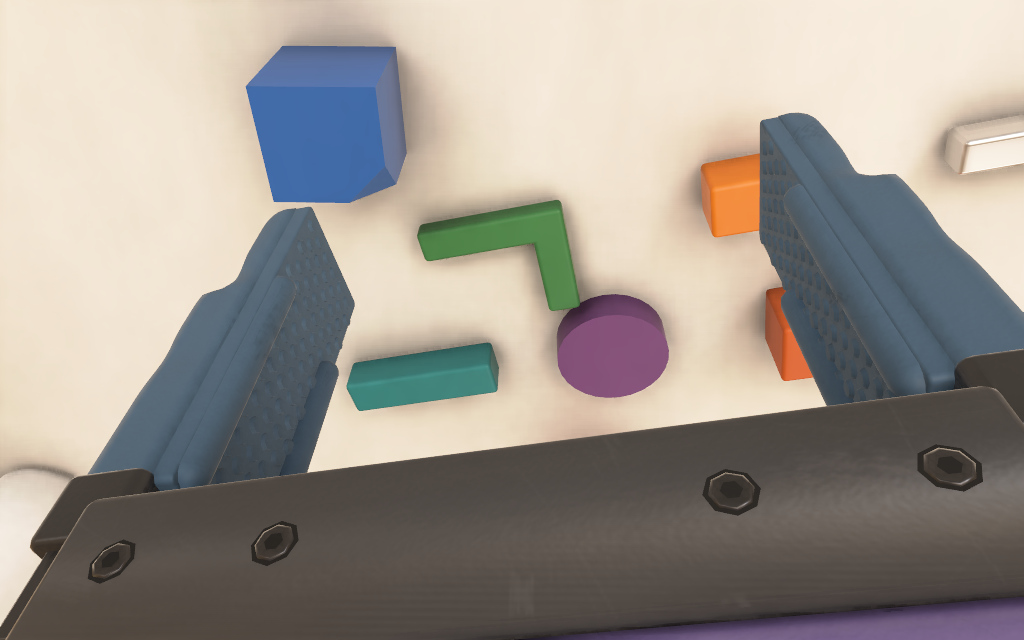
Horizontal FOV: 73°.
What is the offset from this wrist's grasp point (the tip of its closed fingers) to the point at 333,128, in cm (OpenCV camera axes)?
(-6.2, -3.9, 6.7)

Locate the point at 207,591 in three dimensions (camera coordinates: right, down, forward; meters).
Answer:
(-0.028, 0.025, 0.064)

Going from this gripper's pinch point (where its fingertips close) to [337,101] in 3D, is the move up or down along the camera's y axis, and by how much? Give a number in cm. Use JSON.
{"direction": "up", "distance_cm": 4.6}

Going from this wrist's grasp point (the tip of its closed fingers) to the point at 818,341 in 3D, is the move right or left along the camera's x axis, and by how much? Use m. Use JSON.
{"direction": "right", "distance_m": 0.047}

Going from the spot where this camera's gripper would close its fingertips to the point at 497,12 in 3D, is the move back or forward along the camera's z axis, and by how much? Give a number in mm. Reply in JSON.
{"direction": "forward", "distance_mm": 82}

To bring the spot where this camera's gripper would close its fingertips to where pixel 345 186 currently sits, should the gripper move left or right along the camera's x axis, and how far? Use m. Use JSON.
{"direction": "left", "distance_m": 0.062}

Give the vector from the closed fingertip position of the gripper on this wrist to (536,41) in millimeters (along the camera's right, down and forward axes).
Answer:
(3, -75, 87)

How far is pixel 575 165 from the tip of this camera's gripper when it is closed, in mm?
124

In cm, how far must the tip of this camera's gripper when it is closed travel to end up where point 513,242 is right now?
12.7

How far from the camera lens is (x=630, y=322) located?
0.297 m

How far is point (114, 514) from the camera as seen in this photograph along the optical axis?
74 mm

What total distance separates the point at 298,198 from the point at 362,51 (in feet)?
0.182

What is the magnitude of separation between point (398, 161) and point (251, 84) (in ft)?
0.185

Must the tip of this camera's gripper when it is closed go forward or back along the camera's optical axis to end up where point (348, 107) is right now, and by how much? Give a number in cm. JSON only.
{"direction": "forward", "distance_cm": 6.2}

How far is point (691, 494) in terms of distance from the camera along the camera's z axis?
0.061 metres

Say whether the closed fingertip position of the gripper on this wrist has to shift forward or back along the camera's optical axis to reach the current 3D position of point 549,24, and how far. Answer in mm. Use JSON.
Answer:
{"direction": "forward", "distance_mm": 84}

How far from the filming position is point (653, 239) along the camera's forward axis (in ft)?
0.944

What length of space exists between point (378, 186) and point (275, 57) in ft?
0.179

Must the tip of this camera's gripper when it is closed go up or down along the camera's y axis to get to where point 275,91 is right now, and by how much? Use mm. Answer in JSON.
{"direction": "up", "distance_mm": 48}

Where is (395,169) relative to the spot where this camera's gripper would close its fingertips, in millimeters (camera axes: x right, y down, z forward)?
(-47, -32, 92)
